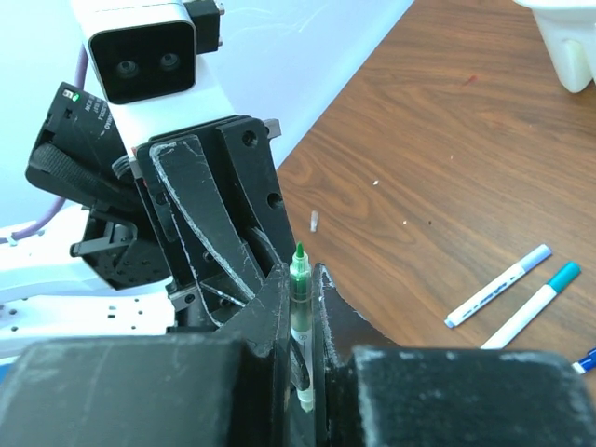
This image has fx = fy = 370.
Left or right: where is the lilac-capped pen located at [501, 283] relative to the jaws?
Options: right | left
right
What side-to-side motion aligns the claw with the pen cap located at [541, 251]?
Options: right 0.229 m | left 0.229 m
right 0.229 m
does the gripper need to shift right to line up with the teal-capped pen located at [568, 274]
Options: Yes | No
Yes
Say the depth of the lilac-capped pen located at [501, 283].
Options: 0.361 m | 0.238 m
0.361 m
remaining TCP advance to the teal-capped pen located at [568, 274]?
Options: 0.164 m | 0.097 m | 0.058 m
0.097 m
